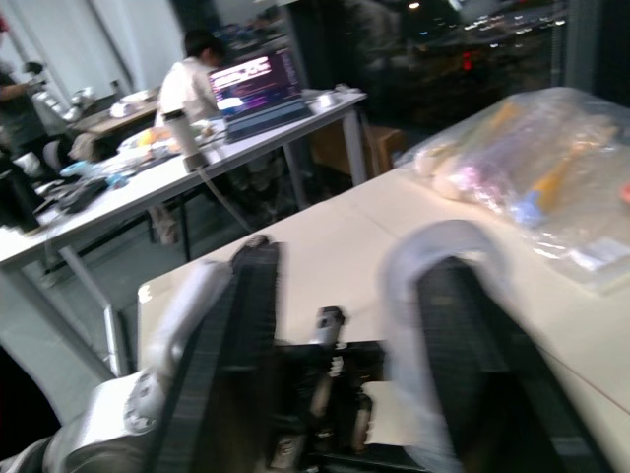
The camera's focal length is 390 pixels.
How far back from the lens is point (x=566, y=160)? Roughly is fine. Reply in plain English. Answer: That's 0.54 metres.
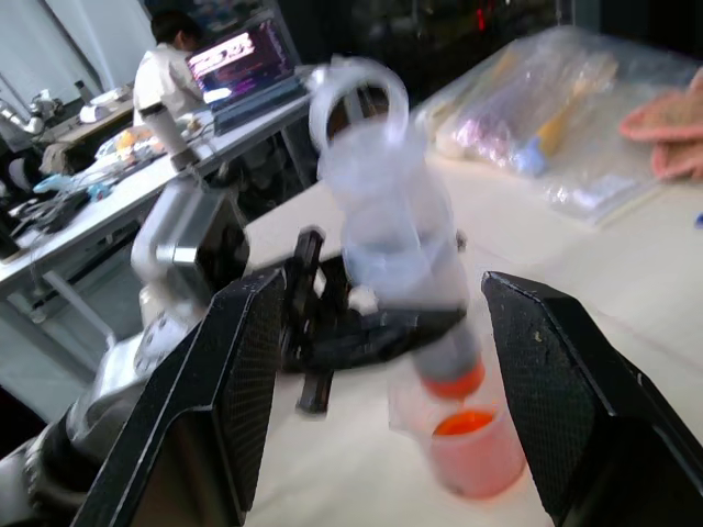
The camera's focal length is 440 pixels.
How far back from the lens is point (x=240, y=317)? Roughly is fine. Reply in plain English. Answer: That's 0.07 metres.
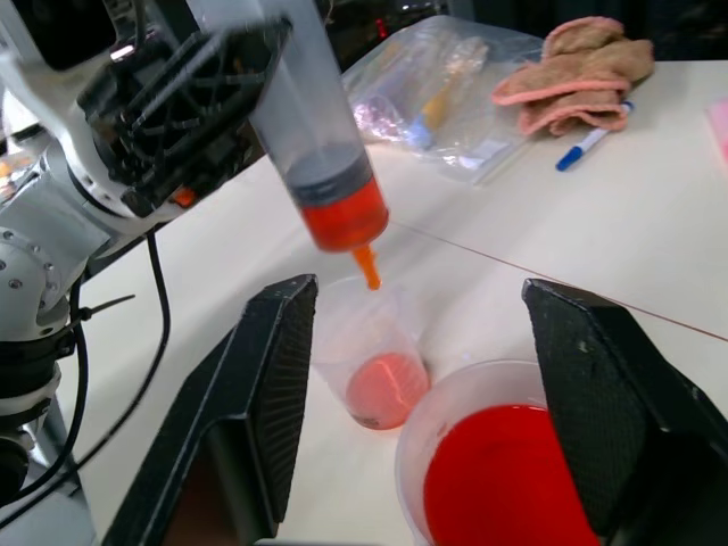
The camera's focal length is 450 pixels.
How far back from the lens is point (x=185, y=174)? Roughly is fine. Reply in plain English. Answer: That's 0.17 metres.
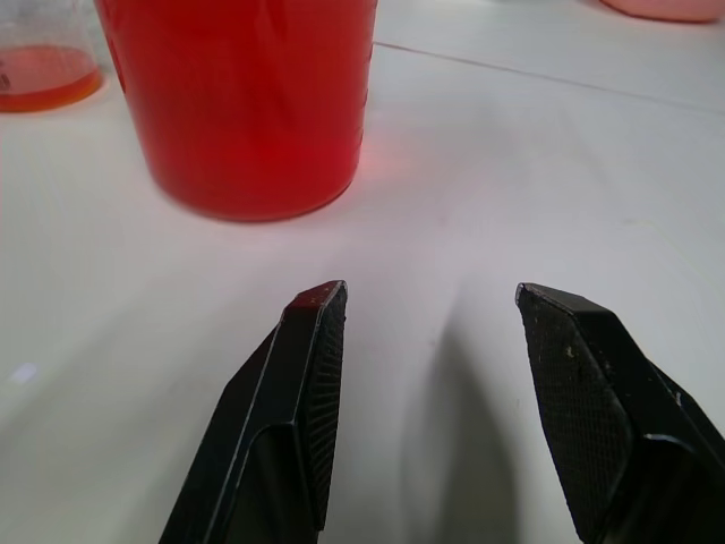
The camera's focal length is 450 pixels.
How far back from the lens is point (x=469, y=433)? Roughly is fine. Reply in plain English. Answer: That's 0.10 metres.
